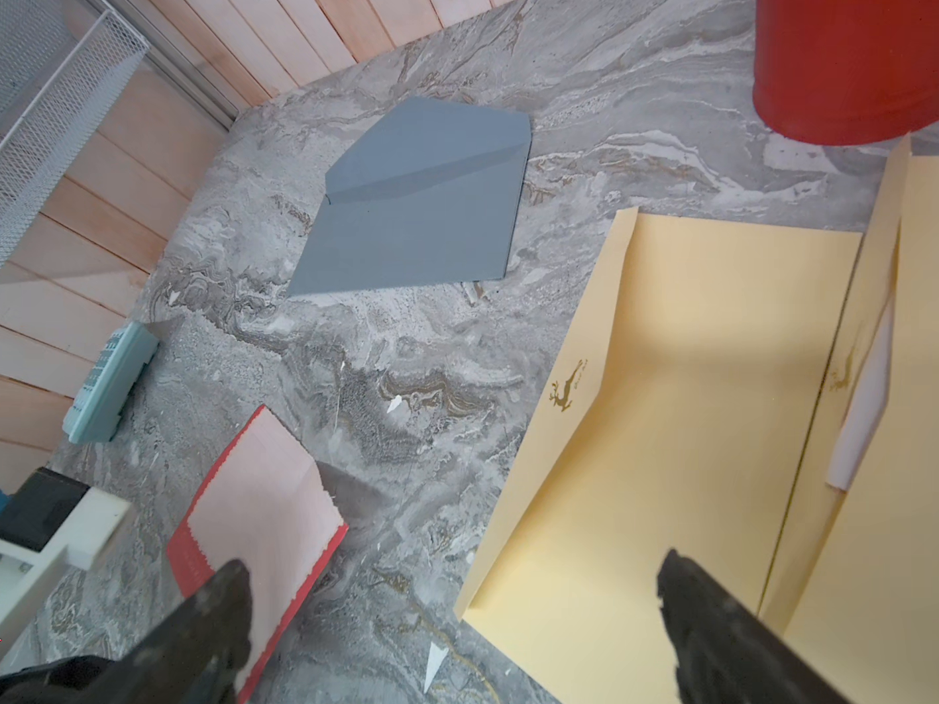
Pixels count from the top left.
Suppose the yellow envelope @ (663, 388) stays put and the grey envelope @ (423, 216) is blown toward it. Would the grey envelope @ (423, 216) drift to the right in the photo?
yes

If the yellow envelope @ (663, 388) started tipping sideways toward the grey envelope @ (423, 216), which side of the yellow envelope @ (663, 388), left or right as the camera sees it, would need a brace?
left

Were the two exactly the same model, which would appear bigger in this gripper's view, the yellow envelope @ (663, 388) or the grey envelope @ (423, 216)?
the yellow envelope

